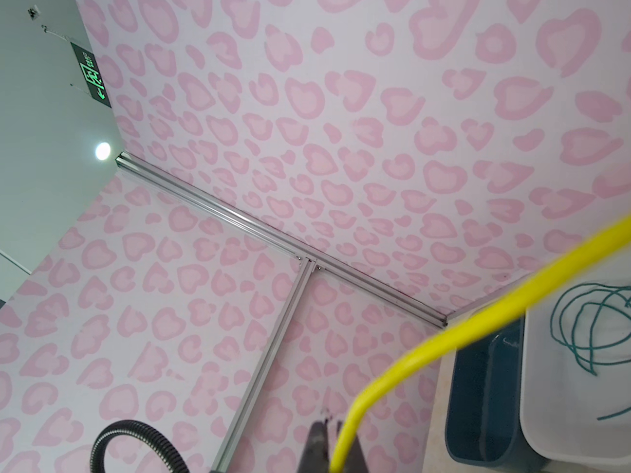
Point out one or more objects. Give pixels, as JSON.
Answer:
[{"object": "dark green cable", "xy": [593, 324]}]

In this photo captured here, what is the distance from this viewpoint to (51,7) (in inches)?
69.04

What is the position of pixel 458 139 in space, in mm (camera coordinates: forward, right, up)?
(491, 217, 136)

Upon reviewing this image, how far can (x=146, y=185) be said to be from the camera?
2.953ft

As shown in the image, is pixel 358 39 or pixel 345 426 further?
pixel 358 39

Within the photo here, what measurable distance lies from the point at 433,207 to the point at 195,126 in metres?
0.518

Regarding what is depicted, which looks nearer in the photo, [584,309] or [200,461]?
[584,309]

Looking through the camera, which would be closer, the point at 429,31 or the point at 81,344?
the point at 429,31

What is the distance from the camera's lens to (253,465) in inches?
26.51

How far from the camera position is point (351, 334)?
83.9 centimetres

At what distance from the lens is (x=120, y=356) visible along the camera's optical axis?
2.351 ft

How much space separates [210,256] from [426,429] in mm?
676

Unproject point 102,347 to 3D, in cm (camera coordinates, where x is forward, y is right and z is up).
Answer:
(71.8, -46.0, -22.7)

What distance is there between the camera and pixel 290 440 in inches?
27.80

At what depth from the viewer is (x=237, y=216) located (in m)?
0.882

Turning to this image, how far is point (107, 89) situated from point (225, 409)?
2.310ft

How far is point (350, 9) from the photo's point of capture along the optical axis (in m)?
0.431

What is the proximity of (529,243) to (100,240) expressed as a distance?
3.081 ft
